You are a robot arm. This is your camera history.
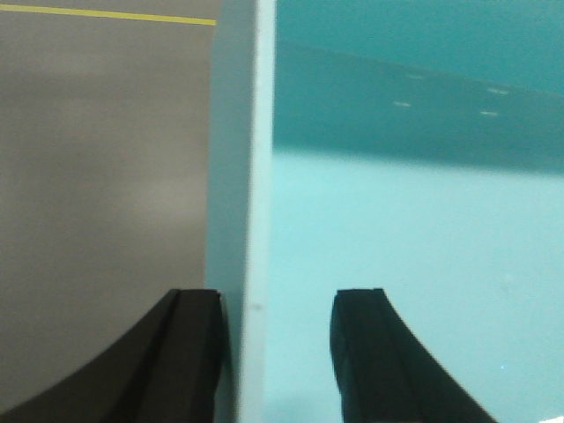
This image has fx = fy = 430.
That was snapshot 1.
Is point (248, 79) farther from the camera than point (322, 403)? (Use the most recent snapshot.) nope
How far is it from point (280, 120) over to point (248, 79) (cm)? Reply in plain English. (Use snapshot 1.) 12.7 cm
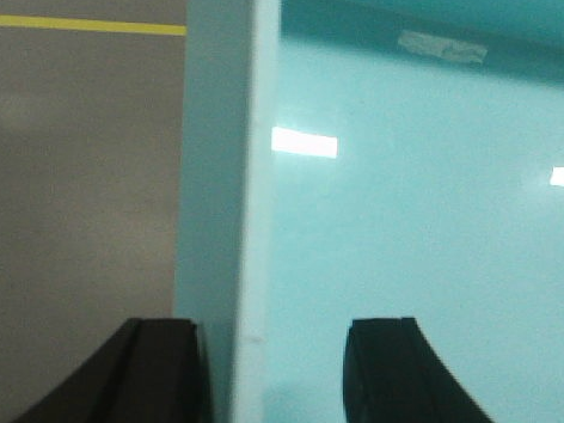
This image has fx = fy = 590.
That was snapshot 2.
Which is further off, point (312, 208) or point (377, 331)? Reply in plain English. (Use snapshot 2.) Point (312, 208) sits farther back.
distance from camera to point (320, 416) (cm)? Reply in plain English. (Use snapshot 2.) Somewhere near 20.2 cm.
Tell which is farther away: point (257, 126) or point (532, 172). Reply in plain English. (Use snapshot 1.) That's point (532, 172).
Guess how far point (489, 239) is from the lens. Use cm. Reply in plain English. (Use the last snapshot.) Estimated at 22.4 cm.
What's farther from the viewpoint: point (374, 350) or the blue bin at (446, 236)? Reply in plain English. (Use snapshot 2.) Probably the blue bin at (446, 236).
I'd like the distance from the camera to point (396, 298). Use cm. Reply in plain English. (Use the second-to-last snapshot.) 21.3 cm from the camera.
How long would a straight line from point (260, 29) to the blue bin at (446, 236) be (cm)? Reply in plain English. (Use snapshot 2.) About 14.2 cm.
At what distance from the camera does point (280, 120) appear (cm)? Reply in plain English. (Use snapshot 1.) About 23.6 cm.
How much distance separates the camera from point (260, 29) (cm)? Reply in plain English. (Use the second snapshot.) Depth: 9.9 cm.
